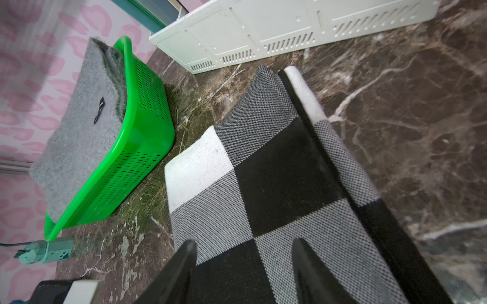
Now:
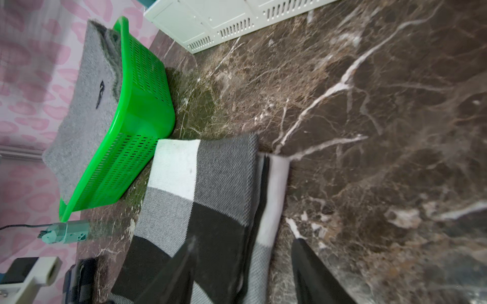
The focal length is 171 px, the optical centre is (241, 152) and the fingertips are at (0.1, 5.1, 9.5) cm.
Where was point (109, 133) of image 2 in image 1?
[112, 151]
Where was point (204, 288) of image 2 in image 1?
out of view
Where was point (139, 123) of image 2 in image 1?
[140, 141]
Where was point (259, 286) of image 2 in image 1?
out of view
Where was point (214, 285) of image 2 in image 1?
out of view
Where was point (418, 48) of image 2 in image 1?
[398, 91]
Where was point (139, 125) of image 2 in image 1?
[140, 142]
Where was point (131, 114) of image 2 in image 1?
[134, 133]
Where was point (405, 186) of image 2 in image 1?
[393, 209]
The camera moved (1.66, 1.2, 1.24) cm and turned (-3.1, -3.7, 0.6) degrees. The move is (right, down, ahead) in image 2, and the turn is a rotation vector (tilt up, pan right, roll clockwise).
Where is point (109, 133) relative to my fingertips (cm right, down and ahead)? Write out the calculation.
Match in image 1: (112, 151)
Lens distortion: small
Without the rotation = (112, 151) rotated by (3.1, 3.7, -0.6) degrees = (128, 143)
Parallax in x = 128 − 109 = 19 px
Pixels from centre = 128 − 241 = -113 px
Depth = (focal length × move right − pixels from centre × move ahead) ÷ parallax = (171 × 1.66 − (-113) × 1.24) ÷ 19 = (283.86 − (-140.12)) ÷ 19 = 423.98 ÷ 19 = 22.3 cm
Right of the camera = (x − centre x) × depth ÷ focal length = (109 − 241) × 22.3 ÷ 171 = -17.2 cm
Down from the camera = (y − centre y) × depth ÷ focal length = (133 − 152) × 22.3 ÷ 171 = -2.5 cm
From the fingertips = (right, down, depth) − fingertips = (-17.2, -2.5, 22.3) − (0.1, 5.1, 9.5) = (-17.3, -7.6, 12.8) cm
Between the fingers? no
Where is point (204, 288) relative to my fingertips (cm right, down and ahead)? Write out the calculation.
Match in image 1: out of view, so can't triangulate
Depth ≈ 17.6 cm
Right of the camera ≈ -3.8 cm
Down from the camera ≈ 13.1 cm
From the fingertips = (right, down, depth) − fingertips = (-3.8, 13.1, 17.6) − (0.1, 5.1, 9.5) = (-3.9, 8.0, 8.1) cm
Between the fingers? no
